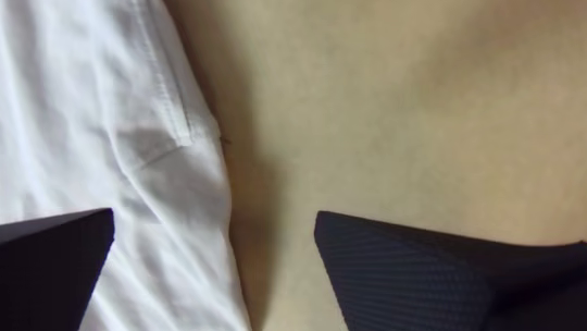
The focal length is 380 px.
Pixel (x=216, y=164) has a depth from the camera of 16.6 centimetres.
distance from pixel (x=407, y=85) to pixel (x=347, y=243) is roughly 7.9 centimetres
Measured from the camera, pixel (x=65, y=50) is 16.7 centimetres away.
In this image, the depth of pixel (x=407, y=85) is roughly 14.9 centimetres.
In this photo, of pixel (x=313, y=210) and pixel (x=347, y=243), the more distant one is pixel (x=313, y=210).
Pixel (x=219, y=33) appears at a camera distance of 15.5 centimetres.
The camera is separated from pixel (x=183, y=45) by 15.9 centimetres.
